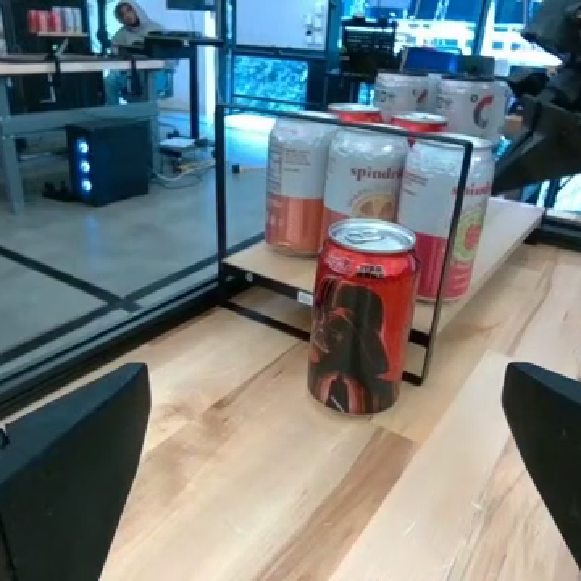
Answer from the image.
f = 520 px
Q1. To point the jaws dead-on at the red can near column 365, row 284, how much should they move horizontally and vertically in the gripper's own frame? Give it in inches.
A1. Right 1.5 in; down 1.7 in.

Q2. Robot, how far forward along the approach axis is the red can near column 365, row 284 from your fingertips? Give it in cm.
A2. 19.2 cm.

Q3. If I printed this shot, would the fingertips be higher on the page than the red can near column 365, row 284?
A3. No.

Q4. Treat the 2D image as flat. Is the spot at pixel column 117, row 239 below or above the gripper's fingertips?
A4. Above.

